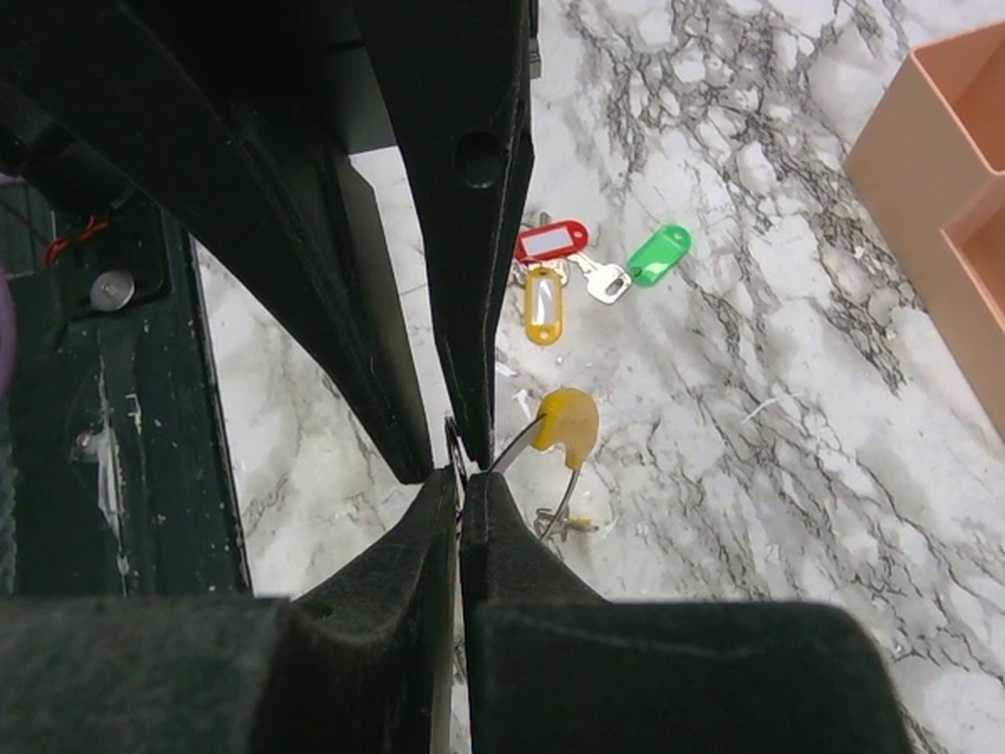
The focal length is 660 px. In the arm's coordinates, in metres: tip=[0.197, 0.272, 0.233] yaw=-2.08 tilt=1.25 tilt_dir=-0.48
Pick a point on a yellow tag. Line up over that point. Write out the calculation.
Yellow tag: pixel (544, 282)
Where the gripper would land: (516, 578)
Offset right in the picture ≈ 0.021 m
Offset up in the picture ≈ 0.173 m
Picture right, in the arm's axes = (cos(yaw), sin(yaw)) = (cos(-2.08), sin(-2.08)) = (-0.487, -0.873)
Picture up, in the arm's axes = (-sin(yaw), cos(yaw)) = (0.873, -0.487)
Move = offset right · picture right + offset up · picture up = 0.021 · (-0.487, -0.873) + 0.173 · (0.873, -0.487) = (0.141, -0.103) m
New position = tip + move = (0.197, 0.272) + (0.141, -0.103) = (0.338, 0.169) m
Distance to move = √(0.141² + (-0.103)²) = 0.175 m
Lined up already (within 0.02 m)? 0.175 ≥ 0.02, so no
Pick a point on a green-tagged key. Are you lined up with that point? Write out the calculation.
Green-tagged key: pixel (663, 252)
Where the gripper would land: (516, 578)
Offset right in the picture ≈ 0.094 m
Offset up in the picture ≈ 0.190 m
Picture right, in the arm's axes = (cos(yaw), sin(yaw)) = (cos(-2.08), sin(-2.08)) = (-0.487, -0.873)
Picture up, in the arm's axes = (-sin(yaw), cos(yaw)) = (0.873, -0.487)
Move = offset right · picture right + offset up · picture up = 0.094 · (-0.487, -0.873) + 0.190 · (0.873, -0.487) = (0.120, -0.175) m
New position = tip + move = (0.197, 0.272) + (0.120, -0.175) = (0.317, 0.097) m
Distance to move = √(0.120² + (-0.175)²) = 0.212 m
Lined up (within 0.02 m)? 0.212 ≥ 0.02, so no
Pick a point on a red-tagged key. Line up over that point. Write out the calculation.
Red-tagged key: pixel (562, 237)
Where the gripper would land: (516, 578)
Offset right in the picture ≈ 0.034 m
Offset up in the picture ≈ 0.204 m
Picture right, in the arm's axes = (cos(yaw), sin(yaw)) = (cos(-2.08), sin(-2.08)) = (-0.487, -0.873)
Picture up, in the arm's axes = (-sin(yaw), cos(yaw)) = (0.873, -0.487)
Move = offset right · picture right + offset up · picture up = 0.034 · (-0.487, -0.873) + 0.204 · (0.873, -0.487) = (0.162, -0.129) m
New position = tip + move = (0.197, 0.272) + (0.162, -0.129) = (0.359, 0.143) m
Distance to move = √(0.162² + (-0.129)²) = 0.207 m
Lined up already (within 0.02 m)? 0.207 ≥ 0.02, so no
